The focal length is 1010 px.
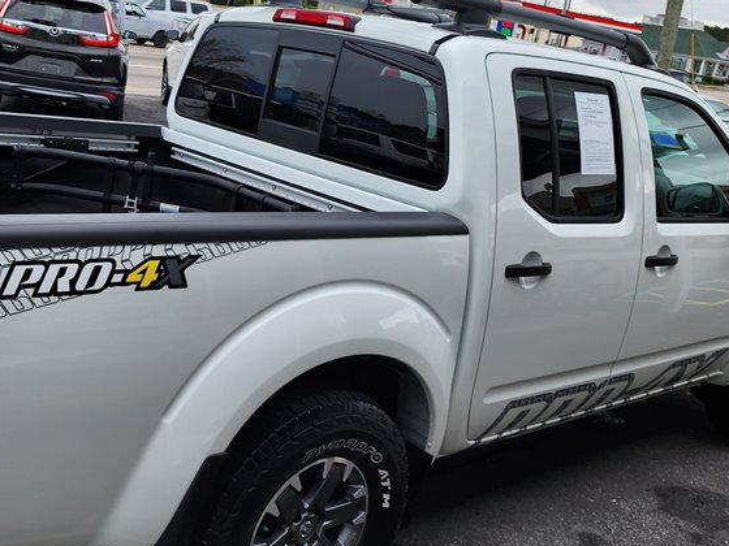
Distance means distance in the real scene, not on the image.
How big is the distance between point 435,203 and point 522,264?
0.37 metres

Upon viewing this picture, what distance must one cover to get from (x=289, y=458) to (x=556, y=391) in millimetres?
1437

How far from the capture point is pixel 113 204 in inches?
162

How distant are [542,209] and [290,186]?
0.89 m

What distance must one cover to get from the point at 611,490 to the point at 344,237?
251 centimetres

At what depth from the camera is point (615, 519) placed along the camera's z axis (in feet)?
14.4

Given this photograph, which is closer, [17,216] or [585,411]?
[17,216]

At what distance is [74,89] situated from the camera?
1259cm

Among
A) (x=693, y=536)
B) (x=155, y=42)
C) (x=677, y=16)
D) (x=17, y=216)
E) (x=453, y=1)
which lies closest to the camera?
(x=17, y=216)

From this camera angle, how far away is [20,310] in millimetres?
2101

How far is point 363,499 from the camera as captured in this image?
9.99 feet

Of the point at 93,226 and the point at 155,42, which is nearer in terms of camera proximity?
the point at 93,226

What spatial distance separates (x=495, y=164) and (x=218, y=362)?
4.13 feet

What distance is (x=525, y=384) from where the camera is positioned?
364 centimetres

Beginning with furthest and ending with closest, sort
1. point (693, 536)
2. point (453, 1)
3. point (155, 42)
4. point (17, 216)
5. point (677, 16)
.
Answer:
point (155, 42), point (677, 16), point (693, 536), point (453, 1), point (17, 216)

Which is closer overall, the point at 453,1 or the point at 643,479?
the point at 453,1

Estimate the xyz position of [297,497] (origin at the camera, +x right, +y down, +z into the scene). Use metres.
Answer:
(-0.19, 0.64, 2.86)

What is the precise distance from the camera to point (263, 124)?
3.87m

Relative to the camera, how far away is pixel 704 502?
4744 mm

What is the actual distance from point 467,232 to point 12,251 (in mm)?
1544

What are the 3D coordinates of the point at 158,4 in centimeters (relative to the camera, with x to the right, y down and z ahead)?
(-750, -974, 3659)

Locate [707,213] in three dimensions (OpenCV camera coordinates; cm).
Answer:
(143, -24, 441)

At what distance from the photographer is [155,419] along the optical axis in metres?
2.41
